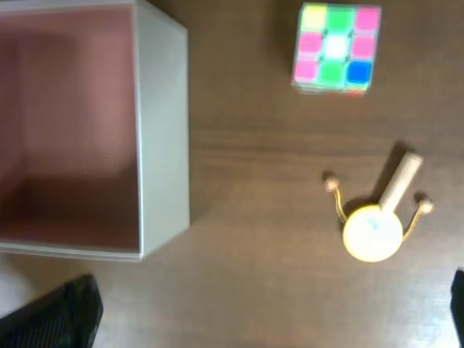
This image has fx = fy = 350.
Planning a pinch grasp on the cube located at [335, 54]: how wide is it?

5.7 centimetres

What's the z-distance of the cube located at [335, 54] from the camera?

25.5 centimetres

